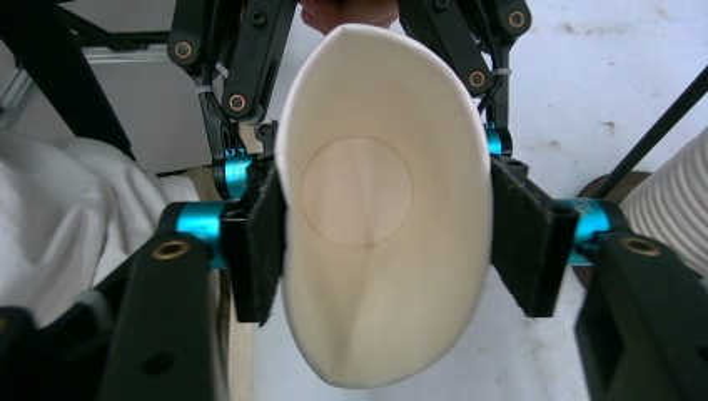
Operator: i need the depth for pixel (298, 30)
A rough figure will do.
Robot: 33 cm
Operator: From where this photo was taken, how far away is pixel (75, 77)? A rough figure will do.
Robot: 36 cm
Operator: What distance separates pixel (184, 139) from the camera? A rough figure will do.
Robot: 114 cm
